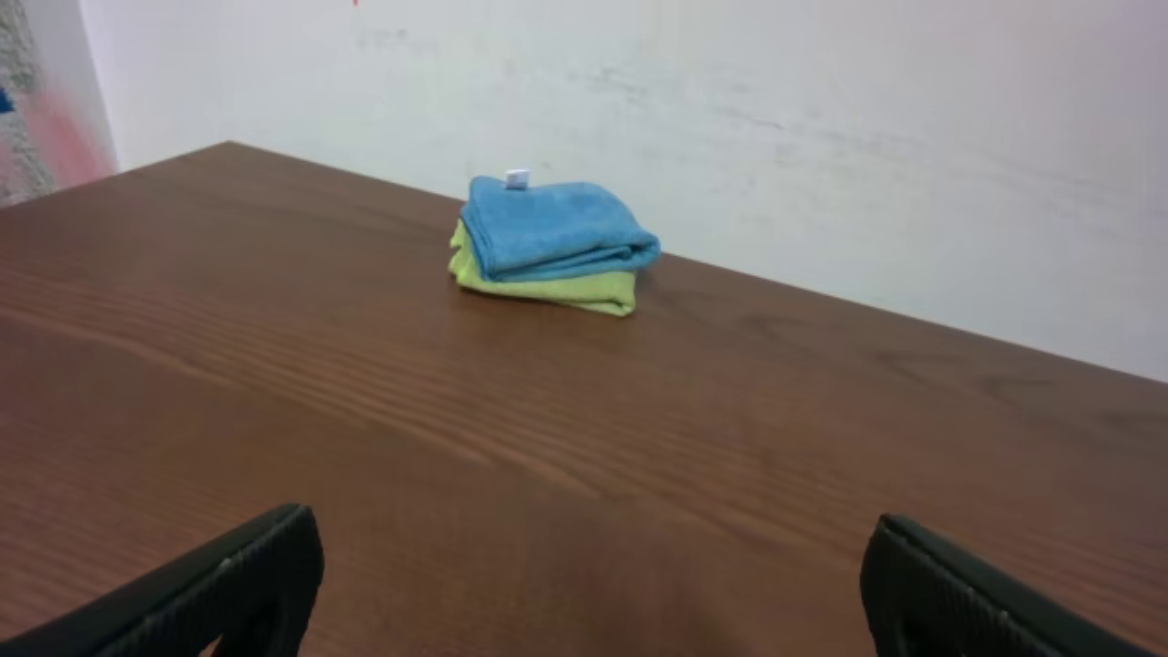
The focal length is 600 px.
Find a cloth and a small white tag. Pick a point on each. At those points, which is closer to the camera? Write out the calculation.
Cloth: at (553, 230), depth ≈ 48.8 cm
Small white tag: at (517, 185), depth ≈ 53.7 cm
Comparison: 48.8 < 53.7
Answer: cloth
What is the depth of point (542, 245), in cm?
47.4
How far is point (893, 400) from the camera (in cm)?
46.6
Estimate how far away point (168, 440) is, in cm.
30.9
